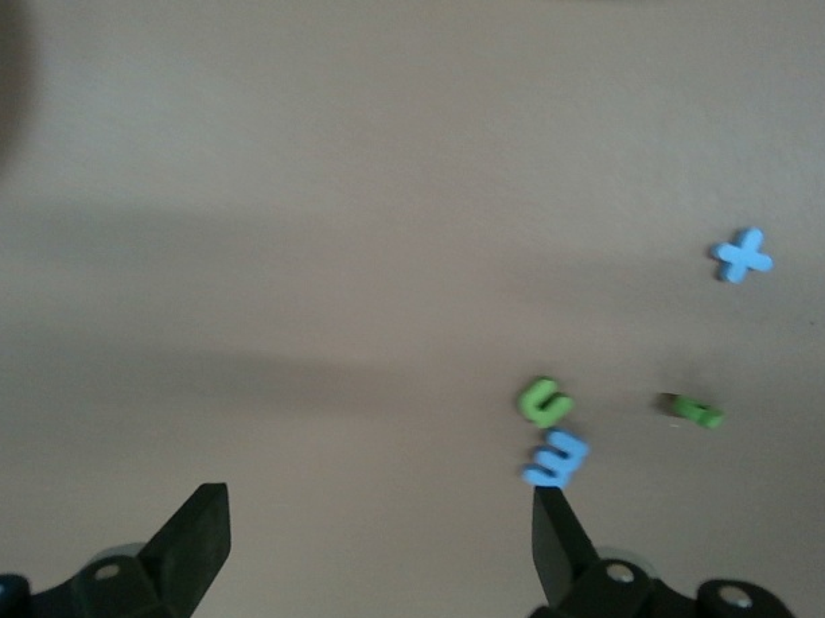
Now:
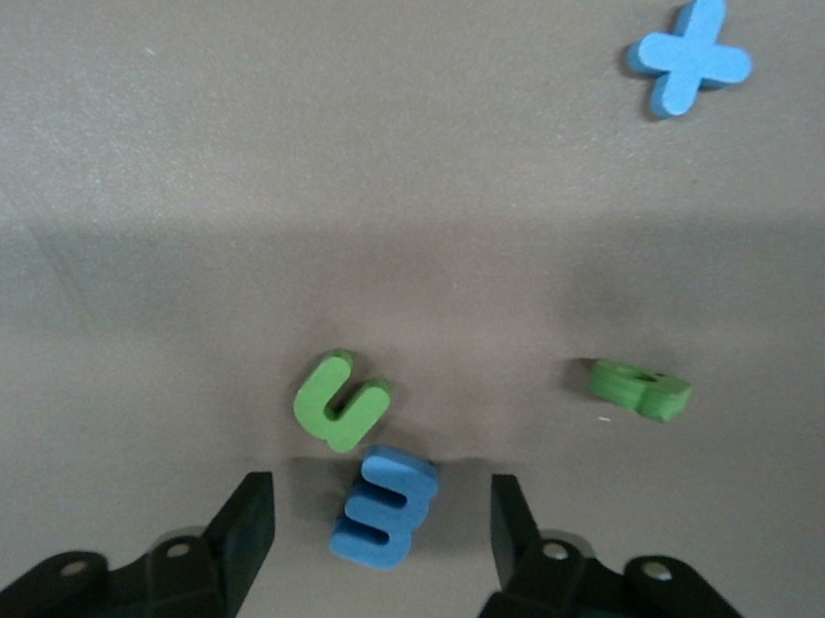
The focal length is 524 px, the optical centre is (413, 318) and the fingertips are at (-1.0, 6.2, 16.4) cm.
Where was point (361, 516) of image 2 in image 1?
[543, 462]
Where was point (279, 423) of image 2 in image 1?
[505, 409]
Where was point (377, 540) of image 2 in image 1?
[549, 476]
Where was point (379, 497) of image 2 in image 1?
[555, 453]
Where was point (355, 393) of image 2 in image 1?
[554, 399]
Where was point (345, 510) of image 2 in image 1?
[534, 459]
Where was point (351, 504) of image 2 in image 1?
[539, 455]
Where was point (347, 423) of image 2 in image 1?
[549, 413]
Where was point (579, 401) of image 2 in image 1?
[663, 415]
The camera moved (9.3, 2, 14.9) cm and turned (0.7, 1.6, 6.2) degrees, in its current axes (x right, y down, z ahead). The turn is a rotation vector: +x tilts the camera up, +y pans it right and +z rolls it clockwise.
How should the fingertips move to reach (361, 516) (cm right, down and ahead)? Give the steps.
Match in image 1: (543, 462)
Lens distortion: small
With the camera's turn undone = (543, 462) rotated by (-0.7, -1.6, -6.2) degrees = (543, 454)
Shift in x = 543 - 361 = 182 px
Pixels from centre = 543 - 413 = 130 px
Depth = (focal length * move right - pixels from centre * move ahead) / shift = (524 * 9.3 - 130 * 14.9) / 182 = (4873.2 - 1937) / 182 = 2936.2 / 182 = 16.1 cm
Right of the camera = (x - centre x) * depth / focal length = (361 - 413) * 16.1 / 524 = -1.6 cm
Down from the camera = (y - centre y) * depth / focal length = (516 - 318) * 16.1 / 524 = 6.1 cm
Offset = (right, down, depth) - fingertips = (-1.6, 6.1, 16.1) - (-1.0, 6.2, 16.4) = (-0.6, -0.1, -0.3) cm
Would the fingertips close on that exact spot? yes
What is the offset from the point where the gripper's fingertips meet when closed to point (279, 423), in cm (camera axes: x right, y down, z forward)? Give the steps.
Match in image 1: (505, 409)
Lens distortion: small
With the camera's turn undone = (505, 409) rotated by (-0.7, -1.6, -6.2) degrees = (500, 405)
Shift in x = 500 - 279 = 221 px
Pixels from centre = 500 - 413 = 87 px
Depth = (focal length * move right - pixels from centre * move ahead) / shift = (524 * 9.3 - 87 * 14.9) / 221 = (4873.2 - 1296.3) / 221 = 3576.9 / 221 = 16.2 cm
Right of the camera = (x - centre x) * depth / focal length = (279 - 413) * 16.2 / 524 = -4.1 cm
Down from the camera = (y - centre y) * depth / focal length = (423 - 318) * 16.2 / 524 = 3.2 cm
Offset = (right, down, depth) - fingertips = (-4.1, 3.2, 16.2) - (-1.0, 6.2, 16.4) = (-3.1, -3.0, -0.2) cm
Would the fingertips close on that exact spot? no
